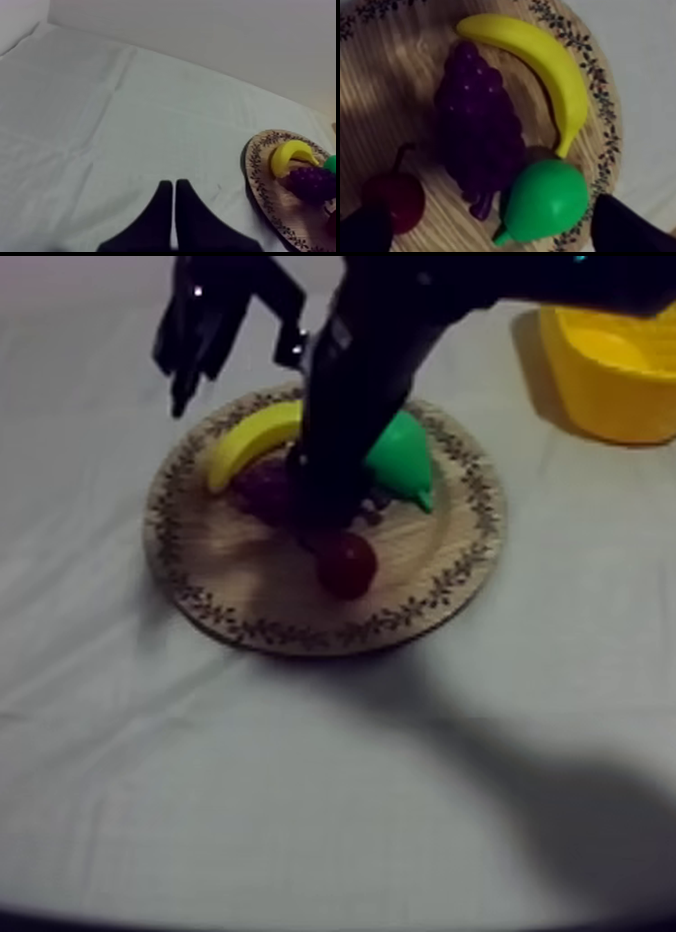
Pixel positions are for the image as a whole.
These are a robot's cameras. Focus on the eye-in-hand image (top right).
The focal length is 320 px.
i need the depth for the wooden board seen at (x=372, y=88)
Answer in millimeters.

Somewhere near 225 mm.

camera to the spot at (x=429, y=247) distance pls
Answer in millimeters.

The camera is 244 mm from the spot at (x=429, y=247).

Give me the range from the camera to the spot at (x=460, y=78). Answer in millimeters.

Its depth is about 220 mm.

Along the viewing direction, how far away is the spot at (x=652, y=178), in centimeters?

36 cm from the camera.

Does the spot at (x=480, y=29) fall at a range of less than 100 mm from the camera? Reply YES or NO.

NO

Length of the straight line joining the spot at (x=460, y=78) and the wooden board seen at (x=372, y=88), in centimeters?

Roughly 7 cm.

